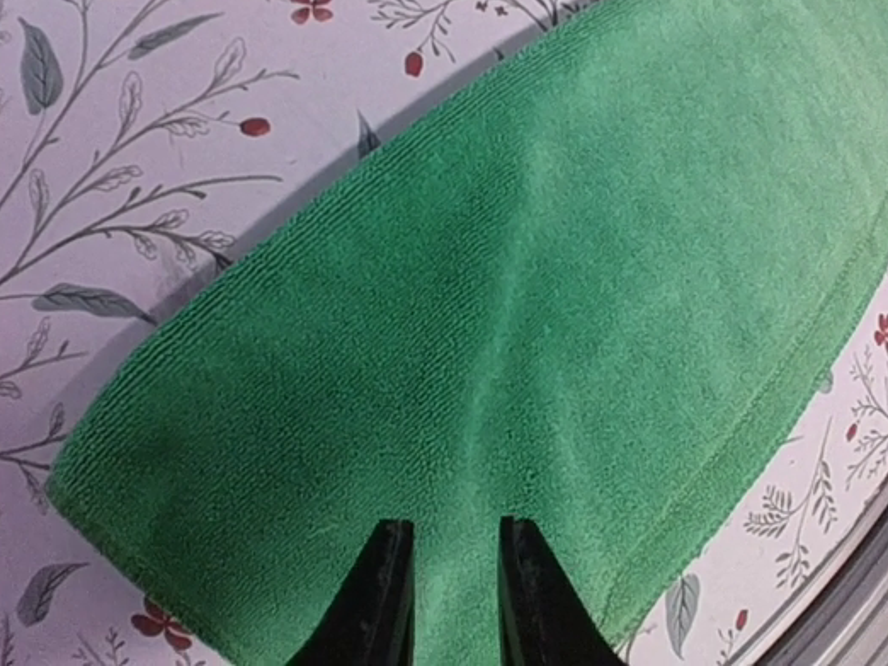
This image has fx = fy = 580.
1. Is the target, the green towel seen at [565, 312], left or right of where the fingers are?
right
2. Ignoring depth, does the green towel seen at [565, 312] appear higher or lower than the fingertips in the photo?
higher
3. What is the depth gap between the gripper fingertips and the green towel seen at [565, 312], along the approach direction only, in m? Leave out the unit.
0.072
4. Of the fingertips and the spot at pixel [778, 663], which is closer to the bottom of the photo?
the spot at pixel [778, 663]
